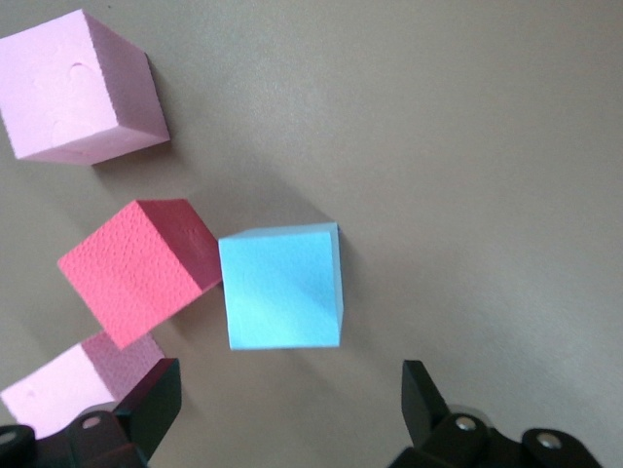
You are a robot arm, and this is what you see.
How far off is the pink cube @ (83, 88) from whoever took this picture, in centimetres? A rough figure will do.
Looks like 19 centimetres.
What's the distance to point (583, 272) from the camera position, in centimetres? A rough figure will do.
Its depth is about 24 centimetres.
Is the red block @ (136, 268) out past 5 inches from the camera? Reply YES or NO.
YES
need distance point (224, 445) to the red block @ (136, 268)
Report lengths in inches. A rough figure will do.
Somewhere around 6 inches.
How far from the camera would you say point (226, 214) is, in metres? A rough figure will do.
I'd estimate 0.25 metres.
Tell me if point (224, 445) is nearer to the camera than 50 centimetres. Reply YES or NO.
YES
